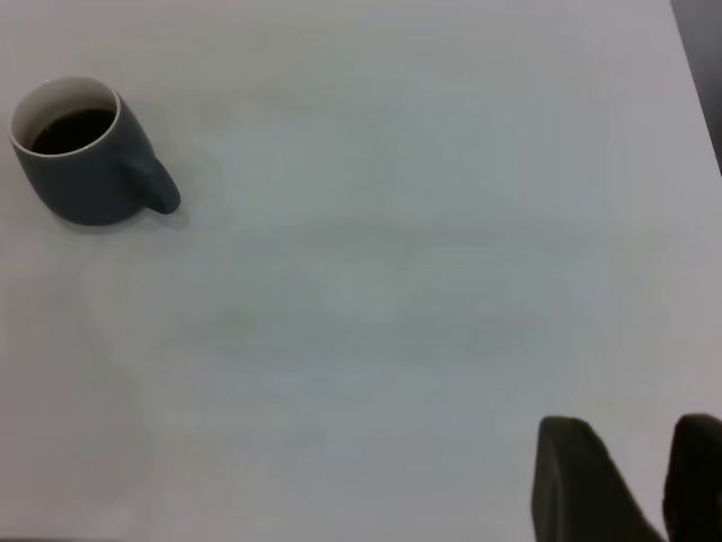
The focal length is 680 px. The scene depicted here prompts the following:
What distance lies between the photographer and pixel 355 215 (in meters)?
0.578

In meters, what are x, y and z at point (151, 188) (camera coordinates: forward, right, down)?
(0.538, -0.158, -0.069)

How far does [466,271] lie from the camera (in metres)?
0.554

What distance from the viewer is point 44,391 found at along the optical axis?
1.629 ft

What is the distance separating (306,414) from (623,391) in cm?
23.2

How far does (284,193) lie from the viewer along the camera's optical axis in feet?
1.929

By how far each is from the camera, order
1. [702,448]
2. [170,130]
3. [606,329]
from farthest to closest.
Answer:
[170,130], [606,329], [702,448]

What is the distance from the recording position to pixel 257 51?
0.671 m

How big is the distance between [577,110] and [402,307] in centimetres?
26.8

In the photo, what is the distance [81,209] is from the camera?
0.545 meters

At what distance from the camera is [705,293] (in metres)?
0.549

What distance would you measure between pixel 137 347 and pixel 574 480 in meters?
0.459

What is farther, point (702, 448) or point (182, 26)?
point (182, 26)

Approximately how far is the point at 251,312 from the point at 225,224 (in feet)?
0.282

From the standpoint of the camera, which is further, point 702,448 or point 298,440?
point 298,440

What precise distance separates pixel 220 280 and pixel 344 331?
0.354 ft

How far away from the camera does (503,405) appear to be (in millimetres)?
499

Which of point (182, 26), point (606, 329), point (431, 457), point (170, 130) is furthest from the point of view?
point (182, 26)

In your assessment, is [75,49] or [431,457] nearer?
[431,457]

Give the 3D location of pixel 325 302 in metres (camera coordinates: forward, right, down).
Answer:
(0.537, -0.023, 0.020)

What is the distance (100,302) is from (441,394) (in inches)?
10.61

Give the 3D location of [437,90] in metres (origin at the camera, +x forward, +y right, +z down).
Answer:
(0.651, 0.078, -0.176)

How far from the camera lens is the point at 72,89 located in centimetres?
53.8
